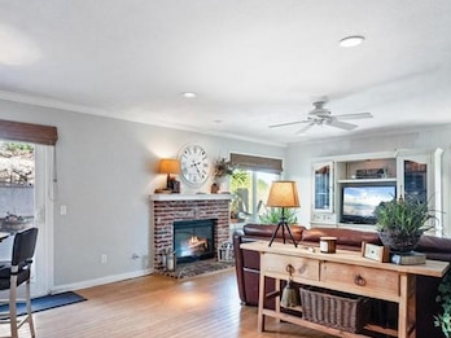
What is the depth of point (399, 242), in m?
2.531
